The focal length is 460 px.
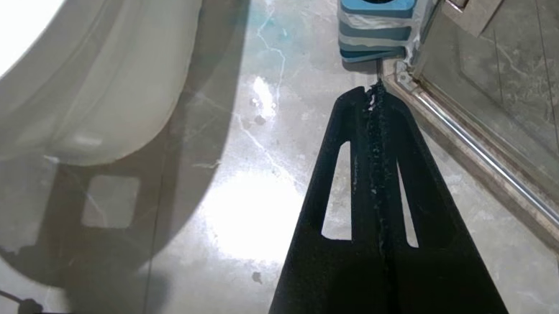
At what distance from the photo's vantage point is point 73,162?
73.1 centimetres

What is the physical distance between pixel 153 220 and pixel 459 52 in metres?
0.488

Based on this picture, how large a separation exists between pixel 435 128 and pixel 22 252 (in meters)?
0.628

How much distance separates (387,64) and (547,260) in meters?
0.368

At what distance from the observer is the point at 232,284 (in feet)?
2.193

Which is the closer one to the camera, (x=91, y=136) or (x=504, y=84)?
(x=504, y=84)

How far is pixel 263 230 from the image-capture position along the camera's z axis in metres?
0.686

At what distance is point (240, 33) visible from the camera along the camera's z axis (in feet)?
2.593

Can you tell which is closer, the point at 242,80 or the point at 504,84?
the point at 504,84

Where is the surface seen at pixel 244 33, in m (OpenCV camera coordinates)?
(-0.058, -0.213, 0.790)

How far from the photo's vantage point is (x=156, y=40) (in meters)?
0.683

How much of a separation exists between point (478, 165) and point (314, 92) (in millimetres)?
276

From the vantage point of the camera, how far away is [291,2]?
2.635ft

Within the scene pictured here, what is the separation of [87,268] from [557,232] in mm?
658

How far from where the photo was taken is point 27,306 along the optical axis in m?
0.688

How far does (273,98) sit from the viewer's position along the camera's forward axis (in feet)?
2.450

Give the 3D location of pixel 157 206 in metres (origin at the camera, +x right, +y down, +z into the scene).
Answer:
(-0.180, 0.072, 0.713)

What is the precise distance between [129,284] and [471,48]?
55.6 cm

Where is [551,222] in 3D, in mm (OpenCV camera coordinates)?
(371, 90, 605)

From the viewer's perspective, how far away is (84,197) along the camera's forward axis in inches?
28.69
